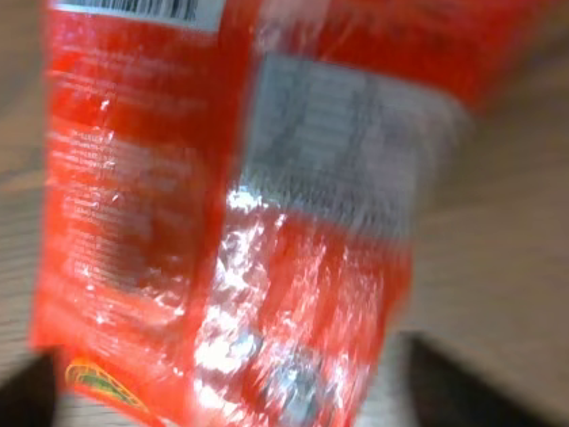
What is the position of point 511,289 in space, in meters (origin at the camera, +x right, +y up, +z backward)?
(0.068, -0.023, -0.144)

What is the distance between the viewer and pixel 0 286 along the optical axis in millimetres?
150

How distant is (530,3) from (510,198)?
5.1cm

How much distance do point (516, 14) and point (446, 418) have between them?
0.098 metres

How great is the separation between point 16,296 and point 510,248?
0.167m

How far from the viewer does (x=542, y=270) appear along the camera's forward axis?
0.465ft

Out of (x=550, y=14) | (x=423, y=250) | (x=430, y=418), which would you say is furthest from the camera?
(x=423, y=250)

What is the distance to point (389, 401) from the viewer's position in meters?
0.161

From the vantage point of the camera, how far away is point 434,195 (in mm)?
134

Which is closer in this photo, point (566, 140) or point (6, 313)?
point (566, 140)

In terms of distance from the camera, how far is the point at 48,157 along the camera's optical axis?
0.435 feet

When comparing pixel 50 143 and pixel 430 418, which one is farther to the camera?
pixel 50 143

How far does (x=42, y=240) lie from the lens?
0.143 meters

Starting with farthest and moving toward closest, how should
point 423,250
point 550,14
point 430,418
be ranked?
point 423,250
point 550,14
point 430,418

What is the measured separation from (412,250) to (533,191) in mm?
36

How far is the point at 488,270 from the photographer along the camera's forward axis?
0.467 ft

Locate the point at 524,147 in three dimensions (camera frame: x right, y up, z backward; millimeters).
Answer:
(64, 18, -129)

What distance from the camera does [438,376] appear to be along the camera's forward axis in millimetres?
78

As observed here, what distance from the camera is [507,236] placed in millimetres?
138

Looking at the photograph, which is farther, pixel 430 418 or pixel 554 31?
pixel 554 31

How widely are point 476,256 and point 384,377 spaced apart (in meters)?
0.052

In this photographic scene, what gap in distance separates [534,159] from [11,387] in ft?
0.448

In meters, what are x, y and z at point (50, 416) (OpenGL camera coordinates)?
(-0.044, -0.038, -0.077)
